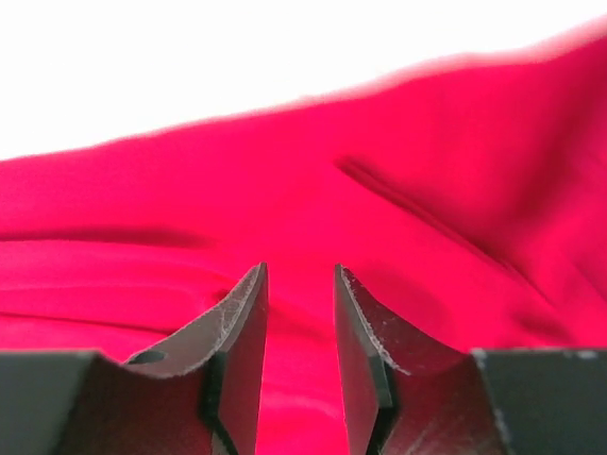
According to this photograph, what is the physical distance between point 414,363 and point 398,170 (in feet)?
0.448

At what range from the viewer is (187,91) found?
0.225 m

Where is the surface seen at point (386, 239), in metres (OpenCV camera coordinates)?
(0.040, 0.006, 0.201)

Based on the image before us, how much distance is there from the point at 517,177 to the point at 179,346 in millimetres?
159

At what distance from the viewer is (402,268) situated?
202mm

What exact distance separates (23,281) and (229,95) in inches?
7.51

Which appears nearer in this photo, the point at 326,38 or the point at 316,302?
the point at 326,38

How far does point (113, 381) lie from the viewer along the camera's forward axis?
0.039m

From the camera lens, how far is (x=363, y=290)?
118 millimetres

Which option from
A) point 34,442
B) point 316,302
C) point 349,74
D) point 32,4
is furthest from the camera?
point 32,4

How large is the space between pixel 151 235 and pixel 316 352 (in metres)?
0.115

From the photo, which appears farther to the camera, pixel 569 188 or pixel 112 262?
pixel 112 262

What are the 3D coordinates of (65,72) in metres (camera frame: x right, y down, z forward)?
(-0.145, -0.094, 0.250)

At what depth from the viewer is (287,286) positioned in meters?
0.222

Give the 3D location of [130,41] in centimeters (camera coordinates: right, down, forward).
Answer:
(-9.8, -10.5, 23.2)

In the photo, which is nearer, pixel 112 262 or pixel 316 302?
pixel 316 302

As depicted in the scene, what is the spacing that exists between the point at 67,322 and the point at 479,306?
9.90 inches

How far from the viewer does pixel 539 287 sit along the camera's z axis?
18.6 cm

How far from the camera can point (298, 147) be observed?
20.9cm

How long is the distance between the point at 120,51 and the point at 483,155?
204 millimetres

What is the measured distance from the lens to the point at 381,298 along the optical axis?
0.682ft

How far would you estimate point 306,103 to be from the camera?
0.205m

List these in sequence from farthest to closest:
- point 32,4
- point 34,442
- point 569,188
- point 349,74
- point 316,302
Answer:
point 32,4, point 316,302, point 349,74, point 569,188, point 34,442
